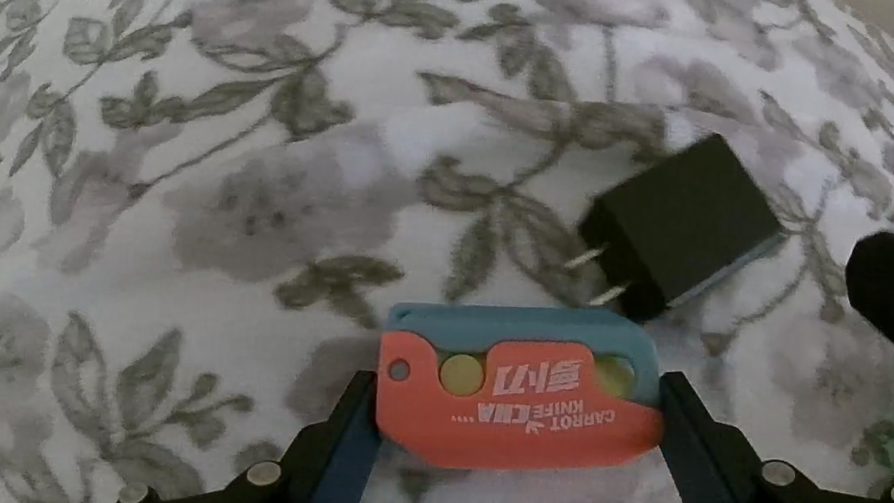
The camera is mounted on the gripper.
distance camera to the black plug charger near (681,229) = 0.130 m
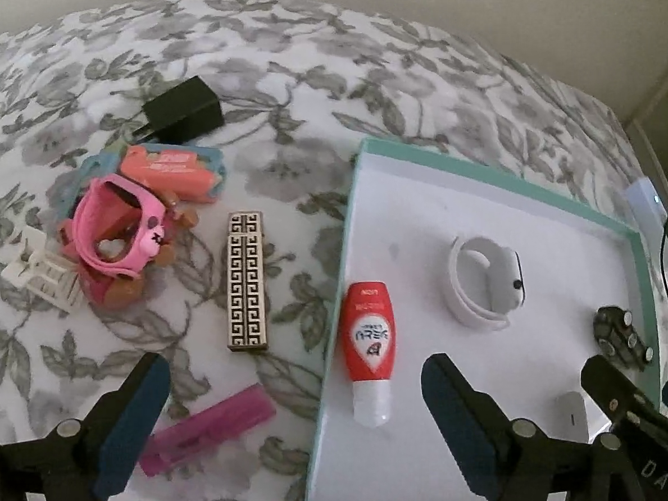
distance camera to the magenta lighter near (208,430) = 0.161 m
